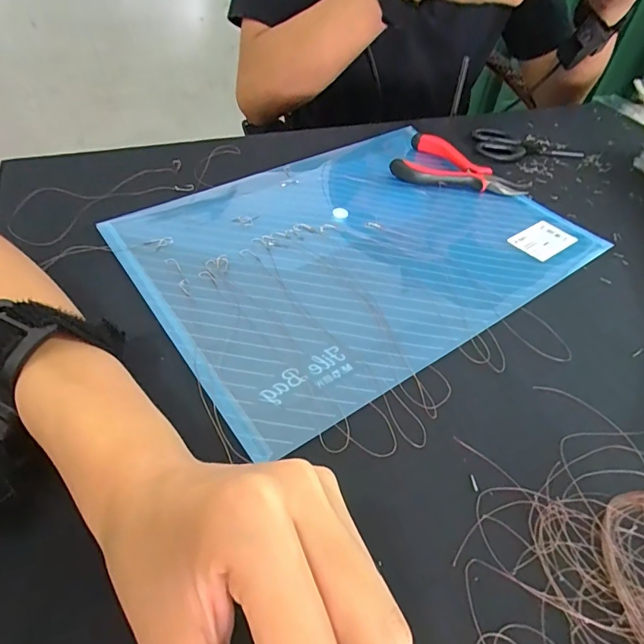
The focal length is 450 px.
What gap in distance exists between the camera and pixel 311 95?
1.894 feet

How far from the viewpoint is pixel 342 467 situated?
22.5 cm

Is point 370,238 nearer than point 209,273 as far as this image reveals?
No

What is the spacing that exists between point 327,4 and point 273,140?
180 millimetres

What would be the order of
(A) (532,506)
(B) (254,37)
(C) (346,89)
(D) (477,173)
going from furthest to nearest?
(C) (346,89) → (B) (254,37) → (D) (477,173) → (A) (532,506)

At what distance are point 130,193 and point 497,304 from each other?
0.297 m

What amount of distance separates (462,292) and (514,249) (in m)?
0.071

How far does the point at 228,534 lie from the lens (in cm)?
11.2

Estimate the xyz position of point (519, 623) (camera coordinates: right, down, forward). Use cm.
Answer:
(8.1, 12.3, 18.6)

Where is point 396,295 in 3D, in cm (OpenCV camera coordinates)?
(5.2, -1.9, 31.4)

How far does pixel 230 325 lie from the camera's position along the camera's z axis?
0.285 meters

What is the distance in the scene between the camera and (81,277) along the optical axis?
30.1 centimetres

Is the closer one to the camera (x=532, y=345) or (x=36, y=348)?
(x=36, y=348)

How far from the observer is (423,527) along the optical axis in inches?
8.33

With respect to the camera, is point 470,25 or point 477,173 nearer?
point 477,173

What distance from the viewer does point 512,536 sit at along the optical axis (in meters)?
0.209

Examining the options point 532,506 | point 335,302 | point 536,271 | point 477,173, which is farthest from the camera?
point 477,173

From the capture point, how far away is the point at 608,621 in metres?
0.188

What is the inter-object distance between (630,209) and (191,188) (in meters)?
0.387

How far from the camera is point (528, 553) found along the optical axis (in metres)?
0.202

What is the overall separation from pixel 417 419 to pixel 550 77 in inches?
23.60

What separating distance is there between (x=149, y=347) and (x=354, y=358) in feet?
0.402

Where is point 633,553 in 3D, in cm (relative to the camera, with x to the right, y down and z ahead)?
(14.3, 10.6, 20.8)
